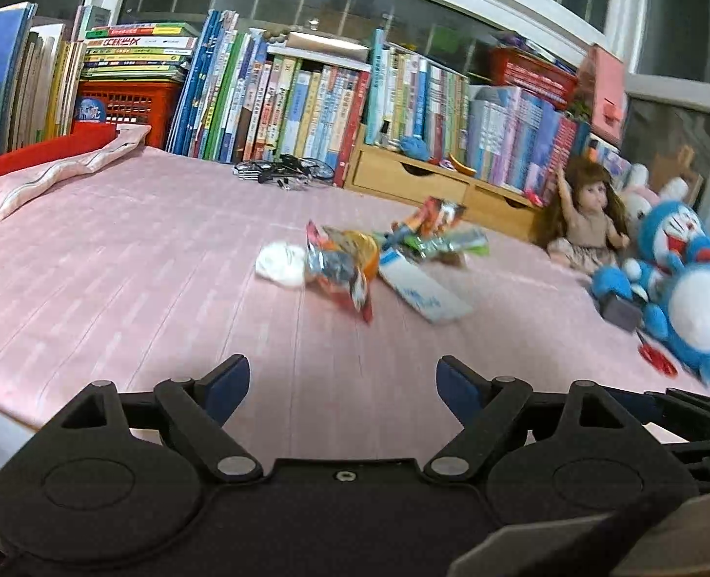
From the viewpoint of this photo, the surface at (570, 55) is 72 centimeters away.
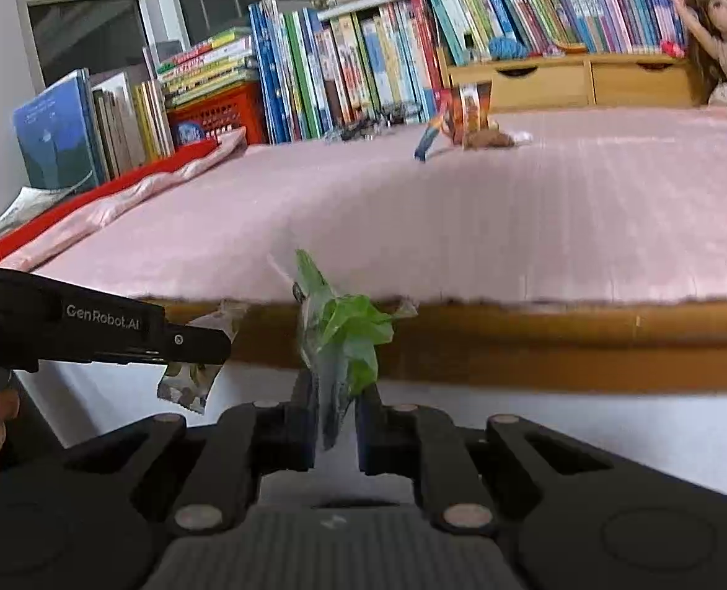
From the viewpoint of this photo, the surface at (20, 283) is 12 centimeters away.
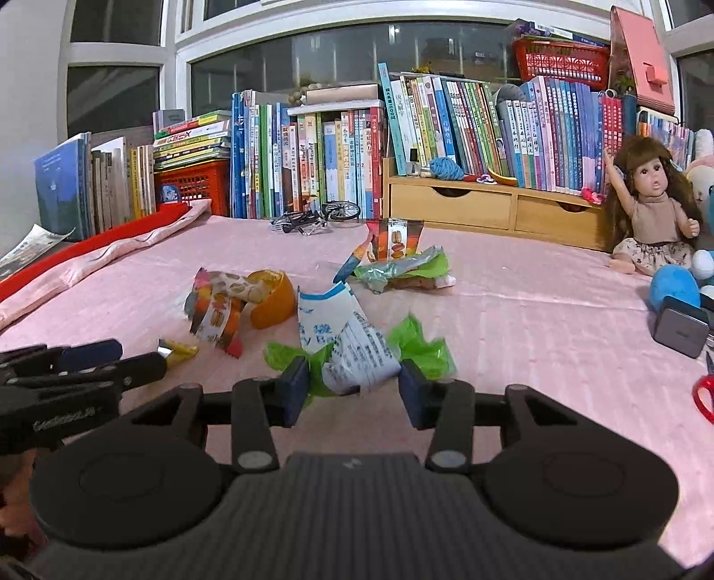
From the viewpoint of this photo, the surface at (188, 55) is 81 centimeters away.
